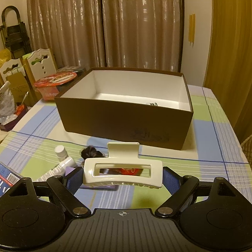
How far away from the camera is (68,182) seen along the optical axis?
0.094 metres

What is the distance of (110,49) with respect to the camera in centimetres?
140.5

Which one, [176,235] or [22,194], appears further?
[22,194]

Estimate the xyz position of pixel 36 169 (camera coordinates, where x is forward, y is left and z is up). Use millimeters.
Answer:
(305, 228, -107)

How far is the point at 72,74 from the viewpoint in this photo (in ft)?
1.808

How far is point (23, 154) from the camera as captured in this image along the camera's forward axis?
343mm

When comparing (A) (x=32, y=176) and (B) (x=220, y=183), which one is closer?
(B) (x=220, y=183)

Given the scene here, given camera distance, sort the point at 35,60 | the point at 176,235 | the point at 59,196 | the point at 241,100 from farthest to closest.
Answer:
the point at 35,60 > the point at 241,100 > the point at 59,196 > the point at 176,235

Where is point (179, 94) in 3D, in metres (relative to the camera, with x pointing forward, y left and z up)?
(0.495, -0.197, 0.115)

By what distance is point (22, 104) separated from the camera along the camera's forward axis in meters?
1.007

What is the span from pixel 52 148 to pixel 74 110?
12.5 centimetres

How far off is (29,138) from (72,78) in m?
0.276

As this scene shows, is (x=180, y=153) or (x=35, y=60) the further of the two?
(x=35, y=60)

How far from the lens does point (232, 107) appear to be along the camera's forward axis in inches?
26.71

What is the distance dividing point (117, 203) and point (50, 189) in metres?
0.204

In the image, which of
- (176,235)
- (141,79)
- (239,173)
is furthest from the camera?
(141,79)

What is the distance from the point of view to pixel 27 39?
55.45 inches

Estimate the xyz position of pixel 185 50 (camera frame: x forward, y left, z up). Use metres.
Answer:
(1.088, -0.532, 0.683)

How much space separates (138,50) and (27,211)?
1.607 m

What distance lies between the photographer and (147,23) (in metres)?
1.168

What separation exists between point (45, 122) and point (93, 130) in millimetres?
217

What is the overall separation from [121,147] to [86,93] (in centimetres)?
41.9

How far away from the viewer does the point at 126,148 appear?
0.459ft
